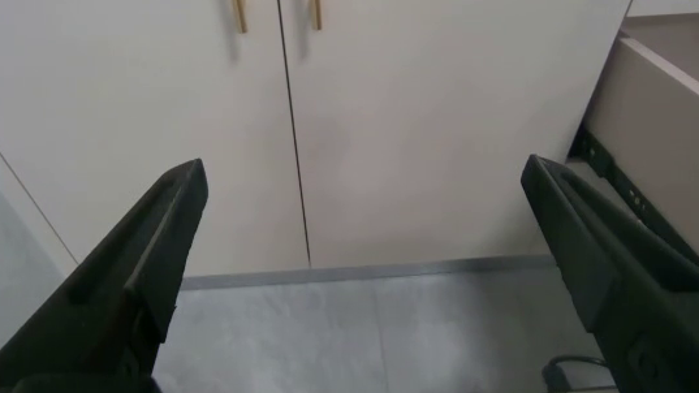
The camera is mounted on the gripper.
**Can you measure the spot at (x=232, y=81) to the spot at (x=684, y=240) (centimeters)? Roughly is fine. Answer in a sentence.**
A straight line from the spot at (x=232, y=81) to the spot at (x=684, y=240) would be 57 cm long.

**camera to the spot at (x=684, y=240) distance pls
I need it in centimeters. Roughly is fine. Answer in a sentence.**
The camera depth at the spot at (x=684, y=240) is 49 cm.

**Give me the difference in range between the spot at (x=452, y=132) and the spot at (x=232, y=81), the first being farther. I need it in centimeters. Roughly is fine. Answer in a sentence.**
The depth of the spot at (x=452, y=132) minus the depth of the spot at (x=232, y=81) comes out to 9 cm.

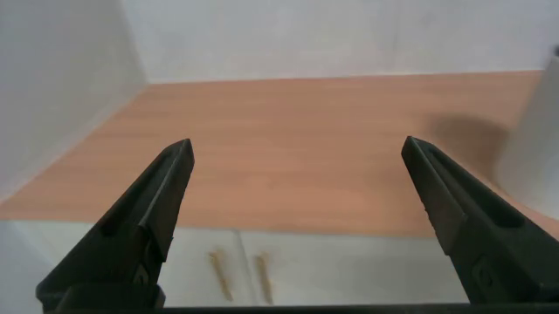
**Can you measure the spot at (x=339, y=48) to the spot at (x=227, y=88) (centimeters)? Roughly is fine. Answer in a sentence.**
A straight line from the spot at (x=339, y=48) to the spot at (x=227, y=88) would be 36 cm long.

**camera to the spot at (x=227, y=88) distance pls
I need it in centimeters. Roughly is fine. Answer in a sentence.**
The camera depth at the spot at (x=227, y=88) is 87 cm.

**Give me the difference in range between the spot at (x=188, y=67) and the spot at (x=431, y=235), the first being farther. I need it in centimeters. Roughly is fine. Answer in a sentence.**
The depth of the spot at (x=188, y=67) minus the depth of the spot at (x=431, y=235) comes out to 51 cm.

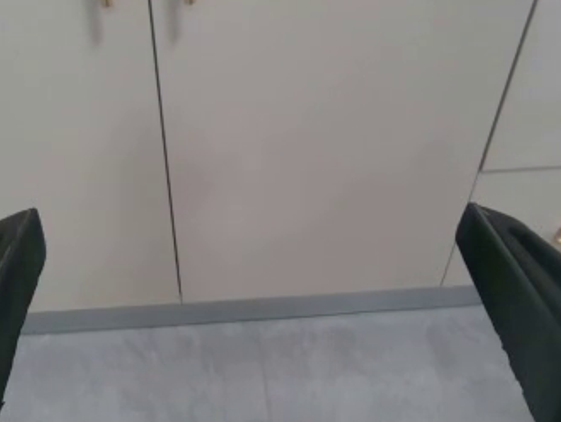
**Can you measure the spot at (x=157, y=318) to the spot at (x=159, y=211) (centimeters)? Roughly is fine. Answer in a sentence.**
A straight line from the spot at (x=157, y=318) to the spot at (x=159, y=211) would be 28 cm long.

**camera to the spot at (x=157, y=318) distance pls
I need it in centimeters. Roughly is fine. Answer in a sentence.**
The camera depth at the spot at (x=157, y=318) is 94 cm.

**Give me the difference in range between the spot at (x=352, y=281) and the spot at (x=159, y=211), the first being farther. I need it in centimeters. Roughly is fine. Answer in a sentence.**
The depth of the spot at (x=352, y=281) minus the depth of the spot at (x=159, y=211) comes out to 16 cm.

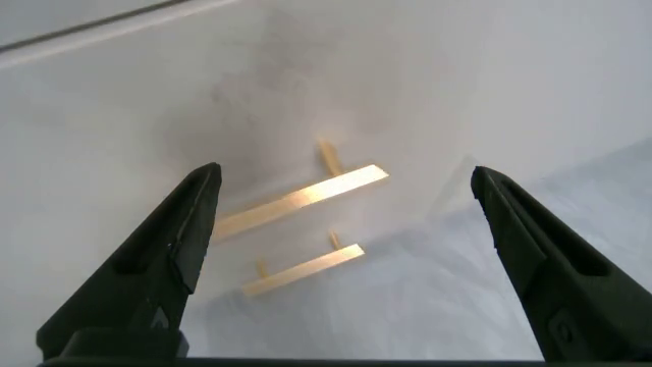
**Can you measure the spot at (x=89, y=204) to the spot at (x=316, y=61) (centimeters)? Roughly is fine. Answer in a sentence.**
A straight line from the spot at (x=89, y=204) to the spot at (x=316, y=61) would be 16 cm long.

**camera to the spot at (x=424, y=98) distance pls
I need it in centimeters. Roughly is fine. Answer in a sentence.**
The camera depth at the spot at (x=424, y=98) is 24 cm.

